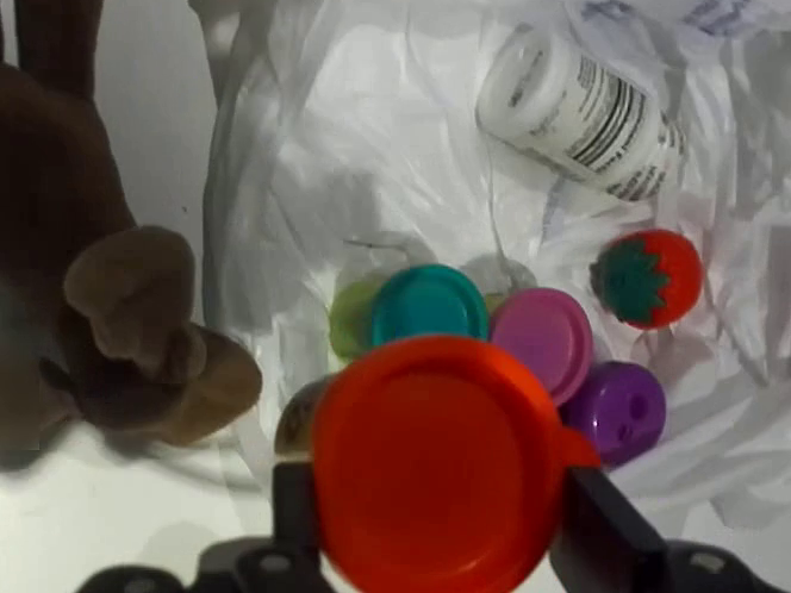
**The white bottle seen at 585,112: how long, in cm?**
8.7 centimetres or so.

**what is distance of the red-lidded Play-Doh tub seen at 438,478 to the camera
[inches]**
Looks like 6.3 inches.

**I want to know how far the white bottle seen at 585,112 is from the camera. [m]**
It's about 0.352 metres away.

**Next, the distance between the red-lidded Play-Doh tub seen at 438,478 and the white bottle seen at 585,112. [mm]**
It comes to 250 millimetres.

